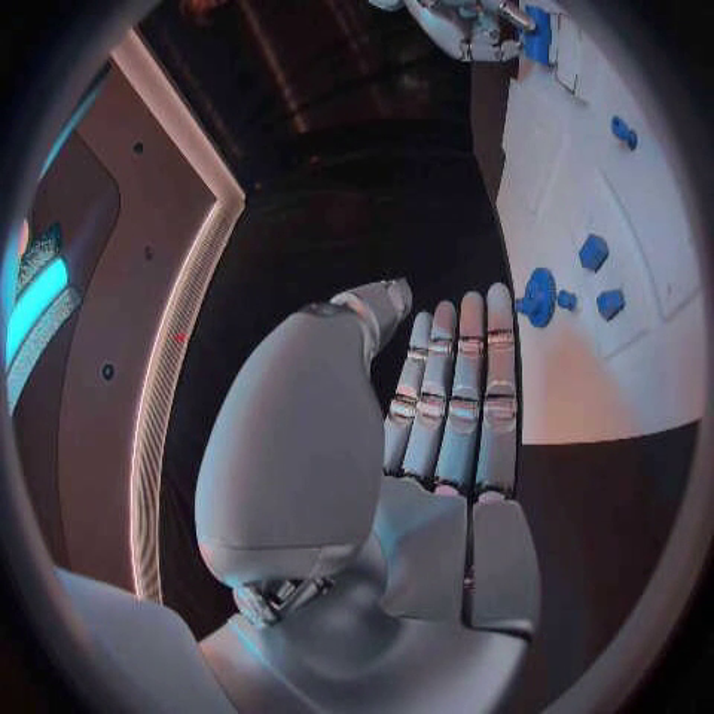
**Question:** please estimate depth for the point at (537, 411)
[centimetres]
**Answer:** 19.4

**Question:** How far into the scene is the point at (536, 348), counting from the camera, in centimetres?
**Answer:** 20.6

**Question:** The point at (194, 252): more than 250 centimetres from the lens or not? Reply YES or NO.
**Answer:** NO

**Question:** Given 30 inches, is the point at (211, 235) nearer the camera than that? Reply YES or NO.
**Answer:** NO

